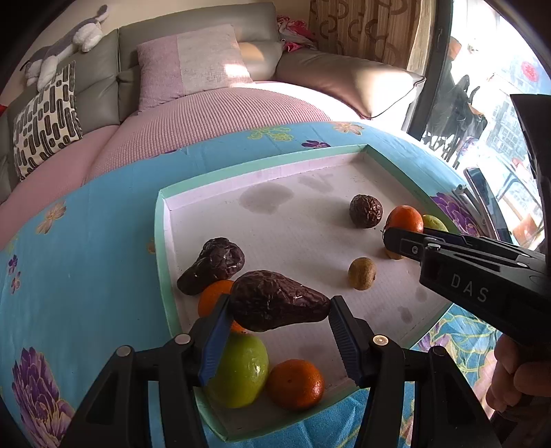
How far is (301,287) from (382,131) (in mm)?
463

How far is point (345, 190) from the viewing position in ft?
0.815

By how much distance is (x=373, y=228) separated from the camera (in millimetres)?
213

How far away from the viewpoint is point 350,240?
7.93 inches

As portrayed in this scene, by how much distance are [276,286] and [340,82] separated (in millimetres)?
690

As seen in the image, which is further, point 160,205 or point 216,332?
point 160,205

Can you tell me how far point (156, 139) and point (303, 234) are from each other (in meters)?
0.373

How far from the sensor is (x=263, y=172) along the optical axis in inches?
9.52

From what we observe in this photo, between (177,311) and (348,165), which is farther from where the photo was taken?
(348,165)

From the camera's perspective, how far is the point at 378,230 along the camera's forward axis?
212 millimetres

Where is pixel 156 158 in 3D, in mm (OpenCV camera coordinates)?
(-203, -140, 288)

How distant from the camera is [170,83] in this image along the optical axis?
472 mm

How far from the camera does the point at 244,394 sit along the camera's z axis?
96 millimetres

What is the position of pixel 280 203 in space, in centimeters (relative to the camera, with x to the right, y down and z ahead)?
(0.1, -4.3, 22.8)

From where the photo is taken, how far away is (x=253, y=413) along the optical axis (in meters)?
0.110

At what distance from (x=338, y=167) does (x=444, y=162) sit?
30.8 centimetres

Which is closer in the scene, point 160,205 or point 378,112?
point 160,205
